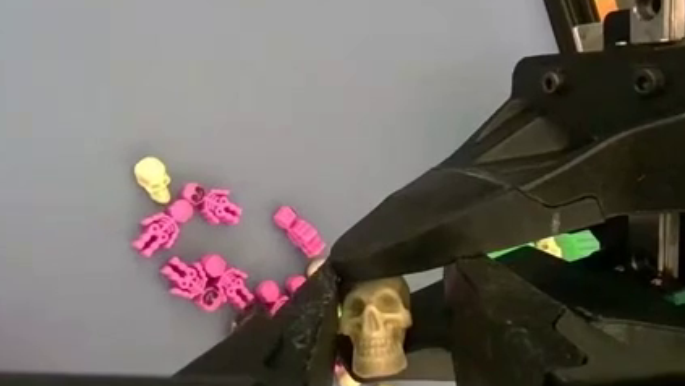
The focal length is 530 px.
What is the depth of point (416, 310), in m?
0.110
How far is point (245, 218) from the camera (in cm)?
30.1
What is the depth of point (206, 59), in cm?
30.2
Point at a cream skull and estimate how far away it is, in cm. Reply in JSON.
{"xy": [376, 305], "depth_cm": 9.7}
